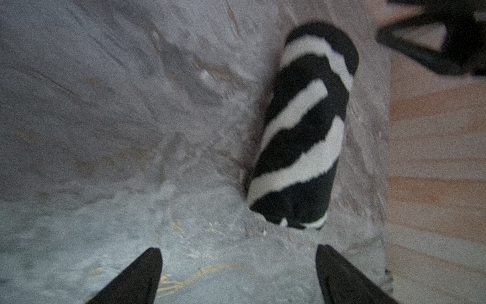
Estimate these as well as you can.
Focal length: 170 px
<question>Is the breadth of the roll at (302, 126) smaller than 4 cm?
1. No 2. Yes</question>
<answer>1.</answer>
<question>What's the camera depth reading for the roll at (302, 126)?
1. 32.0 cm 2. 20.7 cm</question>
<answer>2.</answer>
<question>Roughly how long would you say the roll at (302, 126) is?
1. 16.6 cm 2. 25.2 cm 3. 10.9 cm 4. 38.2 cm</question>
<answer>2.</answer>
